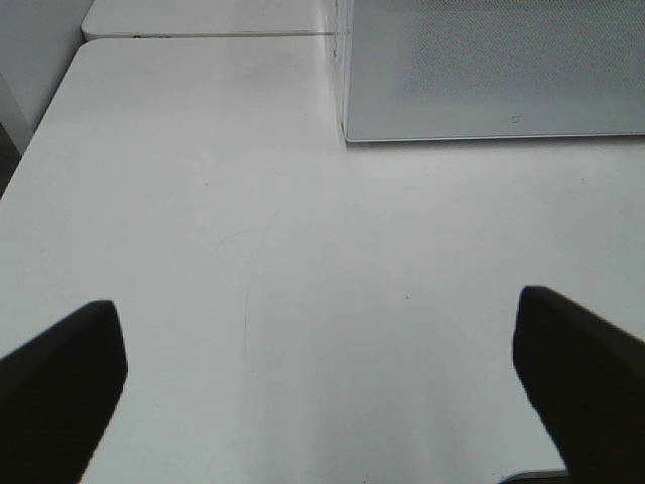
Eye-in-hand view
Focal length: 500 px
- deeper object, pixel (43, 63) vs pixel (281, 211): pixel (43, 63)
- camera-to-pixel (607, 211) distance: 49.2 cm
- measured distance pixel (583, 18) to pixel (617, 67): 7.4 cm
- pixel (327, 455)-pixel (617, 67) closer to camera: pixel (327, 455)
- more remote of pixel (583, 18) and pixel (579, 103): pixel (579, 103)
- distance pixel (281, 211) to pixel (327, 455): 22.8 cm
